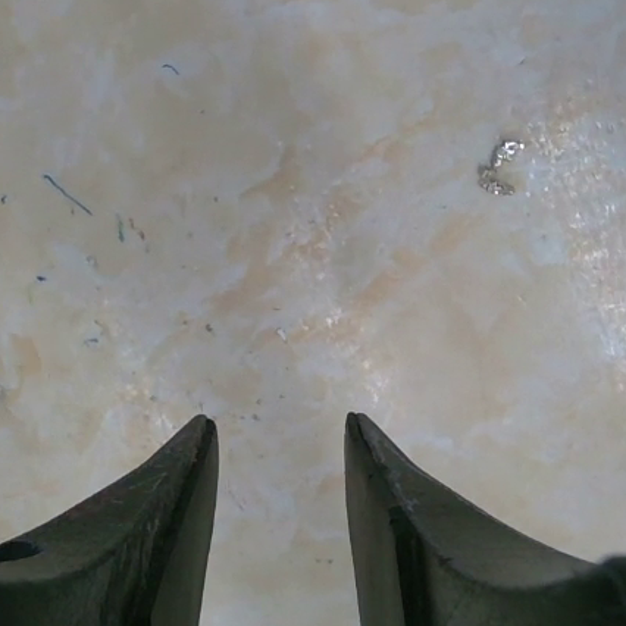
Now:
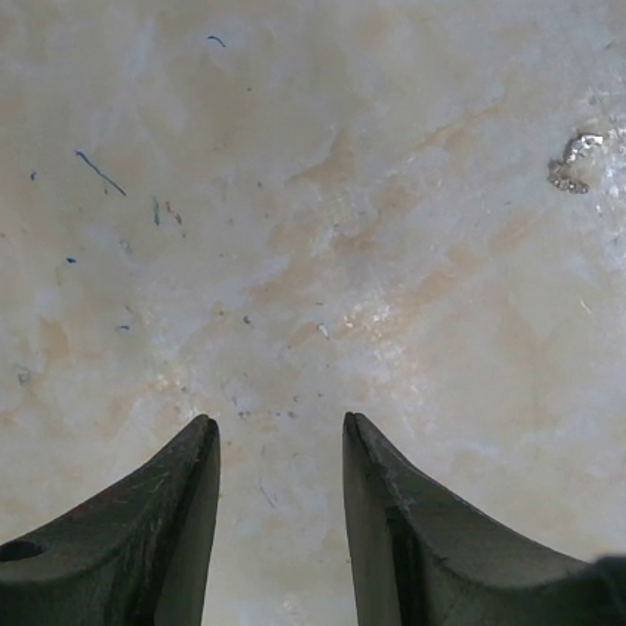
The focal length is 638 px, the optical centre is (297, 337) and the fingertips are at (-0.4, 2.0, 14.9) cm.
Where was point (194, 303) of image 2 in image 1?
[159, 314]
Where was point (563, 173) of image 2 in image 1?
[491, 176]
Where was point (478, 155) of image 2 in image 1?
[413, 163]
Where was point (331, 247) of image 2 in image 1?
[285, 255]
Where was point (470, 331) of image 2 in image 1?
[418, 328]
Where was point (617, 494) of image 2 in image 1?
[566, 478]
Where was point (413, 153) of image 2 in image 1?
[355, 164]
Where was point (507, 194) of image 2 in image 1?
[443, 199]
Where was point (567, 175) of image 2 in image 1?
[495, 179]
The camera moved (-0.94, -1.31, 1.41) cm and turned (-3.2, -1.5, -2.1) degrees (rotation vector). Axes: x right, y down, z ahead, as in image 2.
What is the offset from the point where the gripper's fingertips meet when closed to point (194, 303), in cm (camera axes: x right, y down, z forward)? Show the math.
Same point in image 1: (159, 314)
Lens distortion: small
Corrected for the turn = (159, 314) rotated by (3.2, 1.5, 2.1) degrees = (177, 274)
Parallax in y = 274 - 303 = -29 px
Pixels from centre = 274 - 337 = -63 px
Depth = (focal length * move down - pixels from centre * move ahead) / parallax = (638 * (-1.31) - (-63) * 1.41) / (-29) = (-835.78 - (-88.83)) / (-29) = -746.95 / (-29) = 25.8 cm
Right of the camera = (x - centre x) * depth / focal length = (194 - 297) * 25.8 / 638 = -4.2 cm
Down from the camera = (y - centre y) * depth / focal length = (303 - 337) * 25.8 / 638 = -1.4 cm
From the fingertips = (right, down, depth) - fingertips = (-4.2, -1.4, 25.8) - (-0.4, 2.0, 14.9) = (-3.8, -3.4, 10.9) cm
Between the fingers? no
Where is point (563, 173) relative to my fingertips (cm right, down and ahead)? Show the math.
Same point in image 1: (491, 176)
Lens distortion: small
Corrected for the turn = (491, 176) rotated by (3.2, 1.5, 2.1) degrees = (519, 144)
Parallax in x = 519 - 563 = -44 px
Pixels from centre = 519 - 297 = 222 px
Depth = (focal length * move right - pixels from centre * move ahead) / parallax = (638 * (-0.94) - 222 * 1.41) / (-44) = (-599.72 - 313.02) / (-44) = -912.74 / (-44) = 20.7 cm
Right of the camera = (x - centre x) * depth / focal length = (563 - 297) * 20.7 / 638 = 8.6 cm
Down from the camera = (y - centre y) * depth / focal length = (173 - 337) * 20.7 / 638 = -5.3 cm
From the fingertips = (right, down, depth) - fingertips = (8.6, -5.3, 20.7) - (-0.4, 2.0, 14.9) = (9.0, -7.3, 5.8) cm
Between the fingers? no
